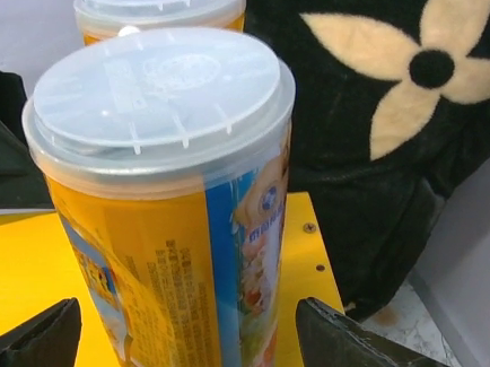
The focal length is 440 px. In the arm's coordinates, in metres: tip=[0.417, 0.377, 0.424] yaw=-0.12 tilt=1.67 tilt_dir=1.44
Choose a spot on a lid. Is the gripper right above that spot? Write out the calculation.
Lid: pixel (166, 101)
Spot straight below the gripper: (189, 305)
Gap right in the image ≈ 0.001 m
Gap up in the image ≈ 0.004 m
Image right, in the arm's axes = (cos(yaw), sin(yaw)) = (cos(-0.12), sin(-0.12)) = (0.993, -0.120)
Image up, in the arm's axes = (-sin(yaw), cos(yaw)) = (0.120, 0.993)
Move = gap right × image right + gap up × image up = 0.001 × (0.993, -0.120) + 0.004 × (0.120, 0.993) = (0.001, 0.004) m
Target = tip + move = (0.417, 0.377) + (0.001, 0.004) = (0.418, 0.381) m
Distance to move = √(0.001² + 0.004²) = 0.004 m
Lined up (within 0.02 m)? 0.004 < 0.02, so yes
